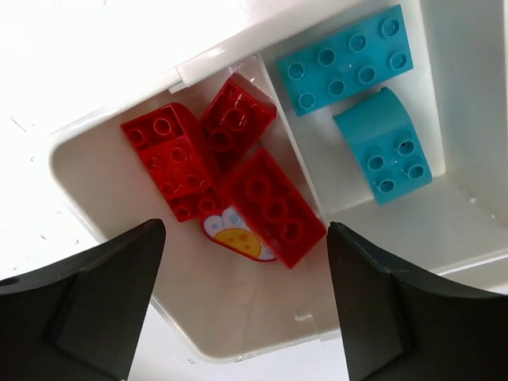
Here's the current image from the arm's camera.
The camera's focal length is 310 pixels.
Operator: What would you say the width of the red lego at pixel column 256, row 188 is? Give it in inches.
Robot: 1.2 in.
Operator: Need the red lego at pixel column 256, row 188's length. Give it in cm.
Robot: 6.2 cm.
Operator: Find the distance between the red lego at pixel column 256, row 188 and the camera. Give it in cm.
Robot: 16.5 cm.
